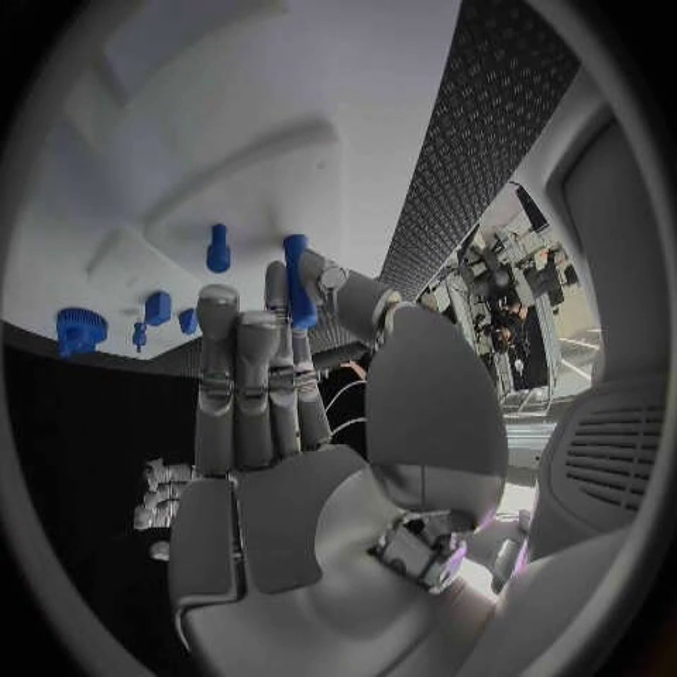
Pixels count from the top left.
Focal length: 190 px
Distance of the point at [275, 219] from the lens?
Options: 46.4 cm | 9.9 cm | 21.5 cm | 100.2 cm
9.9 cm

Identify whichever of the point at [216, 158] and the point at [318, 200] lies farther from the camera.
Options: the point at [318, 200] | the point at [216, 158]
the point at [318, 200]

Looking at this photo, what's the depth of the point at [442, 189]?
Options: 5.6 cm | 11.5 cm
11.5 cm

